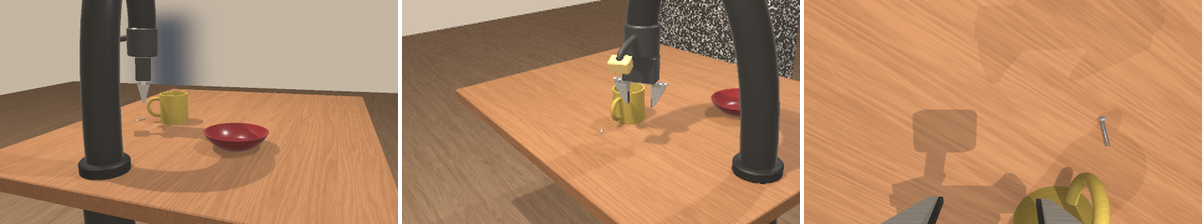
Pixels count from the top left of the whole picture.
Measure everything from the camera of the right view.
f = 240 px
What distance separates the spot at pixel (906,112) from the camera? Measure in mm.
187 mm
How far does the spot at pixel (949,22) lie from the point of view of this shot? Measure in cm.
17 cm
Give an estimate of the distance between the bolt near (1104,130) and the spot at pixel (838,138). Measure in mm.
217 mm
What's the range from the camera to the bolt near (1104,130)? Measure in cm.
19 cm
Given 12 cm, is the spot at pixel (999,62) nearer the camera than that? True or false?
false
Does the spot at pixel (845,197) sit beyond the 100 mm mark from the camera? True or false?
true
